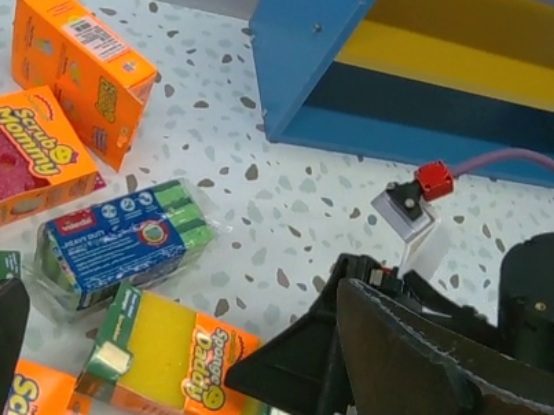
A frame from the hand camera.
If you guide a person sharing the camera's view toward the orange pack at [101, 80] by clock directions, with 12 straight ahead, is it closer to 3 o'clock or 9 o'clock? 9 o'clock
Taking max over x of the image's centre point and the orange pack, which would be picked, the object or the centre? the centre
